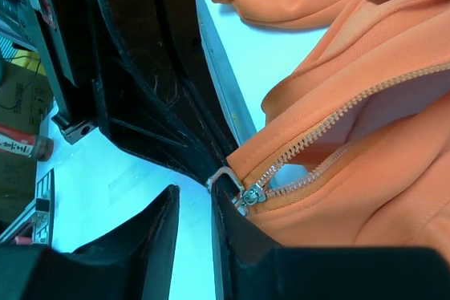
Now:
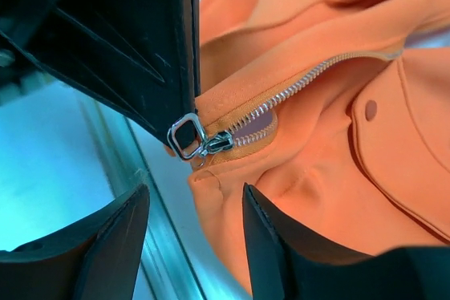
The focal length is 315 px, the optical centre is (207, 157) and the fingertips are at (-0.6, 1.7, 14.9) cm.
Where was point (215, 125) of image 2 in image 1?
[249, 177]
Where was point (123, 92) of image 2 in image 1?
[177, 157]
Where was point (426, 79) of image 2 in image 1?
out of view
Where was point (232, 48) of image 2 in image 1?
[287, 94]
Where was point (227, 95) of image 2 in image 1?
[254, 149]
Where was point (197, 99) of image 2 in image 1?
[229, 156]
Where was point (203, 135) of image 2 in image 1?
[239, 187]
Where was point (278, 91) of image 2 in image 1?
[299, 140]
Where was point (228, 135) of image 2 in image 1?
[257, 188]
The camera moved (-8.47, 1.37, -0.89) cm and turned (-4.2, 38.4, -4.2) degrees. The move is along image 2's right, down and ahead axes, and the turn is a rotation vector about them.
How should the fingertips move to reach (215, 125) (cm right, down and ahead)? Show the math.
Same point in image 1: (249, 177)
Lens distortion: small
Corrected for the turn = (249, 177) rotated by (4.2, -38.4, 4.2) degrees = (18, 149)
Disparity in x = 18 - 215 = -197 px
Pixels from centre = 18 - 207 = -189 px
Depth = (focal length * move right - pixels from centre * move ahead) / disparity = (315 * (-8.47) - (-189) * (-0.89)) / (-197) = (-2668.05 - 168.21) / (-197) = -2836.26 / (-197) = 14.4 cm
Right of the camera = (x - centre x) * depth / focal length = (215 - 207) * 14.4 / 315 = 0.4 cm
Down from the camera = (y - centre y) * depth / focal length = (125 - 157) * 14.4 / 315 = -1.5 cm
From the fingertips = (right, down, depth) - fingertips = (0.4, -1.5, 14.4) - (-0.6, 1.7, 14.9) = (1.0, -3.2, -0.5) cm
Would closing now pinch that exact spot? no
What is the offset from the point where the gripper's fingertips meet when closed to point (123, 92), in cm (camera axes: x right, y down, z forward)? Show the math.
Same point in image 1: (177, 157)
Lens distortion: small
Corrected for the turn = (177, 157) rotated by (4.2, -38.4, 4.2) degrees = (-95, 115)
Disparity in x = -95 - 123 = -218 px
Pixels from centre = -95 - 207 = -302 px
Depth = (focal length * move right - pixels from centre * move ahead) / disparity = (315 * (-8.47) - (-302) * (-0.89)) / (-218) = (-2668.05 - 268.78) / (-218) = -2936.83 / (-218) = 13.5 cm
Right of the camera = (x - centre x) * depth / focal length = (123 - 207) * 13.5 / 315 = -3.6 cm
Down from the camera = (y - centre y) * depth / focal length = (92 - 157) * 13.5 / 315 = -2.8 cm
From the fingertips = (right, down, depth) - fingertips = (-3.6, -2.8, 13.5) - (-0.6, 1.7, 14.9) = (-3.0, -4.5, -1.4) cm
Would closing now pinch that exact spot? no
